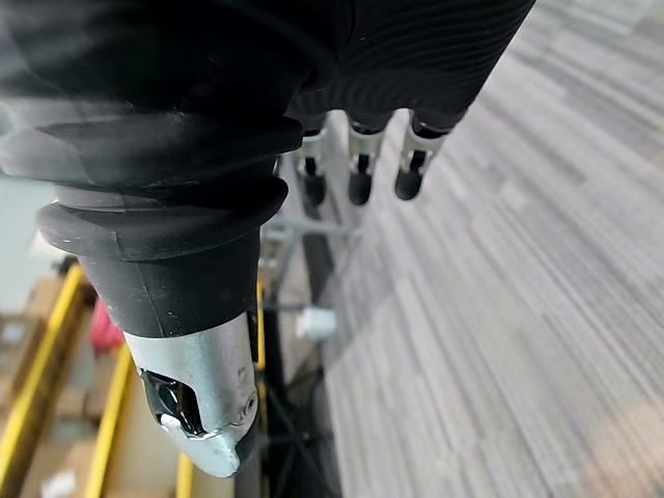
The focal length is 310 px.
Compute the depth of pixel (x=67, y=129) in camera coordinates. I need it in meters.
Answer: 0.05
What is the depth value of pixel (x=214, y=215), in meters?
Answer: 0.06
Distance of pixel (x=379, y=51) from the lens, in meters?
Answer: 0.07
